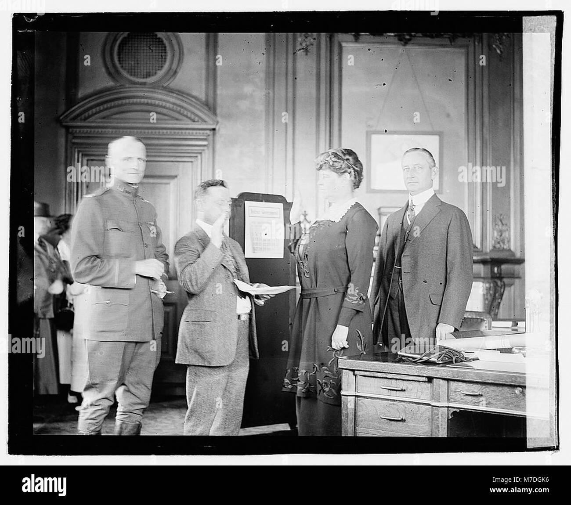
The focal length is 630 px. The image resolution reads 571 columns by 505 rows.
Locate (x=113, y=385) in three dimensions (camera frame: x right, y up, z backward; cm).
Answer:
(-85, -66, -310)

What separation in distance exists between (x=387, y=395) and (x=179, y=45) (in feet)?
6.66

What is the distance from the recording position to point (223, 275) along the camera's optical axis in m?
3.13

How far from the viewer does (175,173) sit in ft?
10.4

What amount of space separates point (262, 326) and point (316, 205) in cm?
67

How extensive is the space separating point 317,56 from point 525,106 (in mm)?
1096

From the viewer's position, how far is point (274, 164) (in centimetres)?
320

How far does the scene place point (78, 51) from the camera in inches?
127

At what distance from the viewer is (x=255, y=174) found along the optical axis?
3184mm

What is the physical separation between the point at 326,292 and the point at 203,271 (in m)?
0.62

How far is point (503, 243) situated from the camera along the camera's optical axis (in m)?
3.19

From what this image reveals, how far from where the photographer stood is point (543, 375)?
3070 mm

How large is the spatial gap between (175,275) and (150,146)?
2.19ft

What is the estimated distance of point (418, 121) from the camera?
10.5ft

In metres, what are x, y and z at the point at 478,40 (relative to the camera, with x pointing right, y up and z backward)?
(0.99, 1.09, -3.23)

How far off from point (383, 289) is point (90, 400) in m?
1.56

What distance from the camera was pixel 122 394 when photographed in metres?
3.12

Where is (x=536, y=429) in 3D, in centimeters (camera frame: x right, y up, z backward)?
(124, -88, -310)
